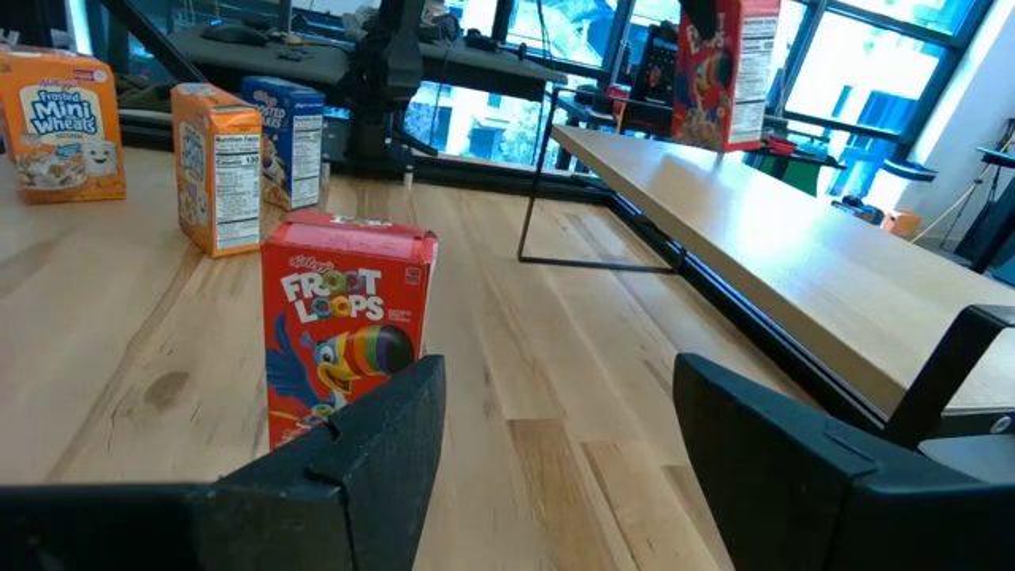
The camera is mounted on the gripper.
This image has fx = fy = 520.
the orange box at (216, 124) length estimate - 13.5cm
far object the blue cereal box at (291, 103) vs the orange box at (216, 124) - the blue cereal box
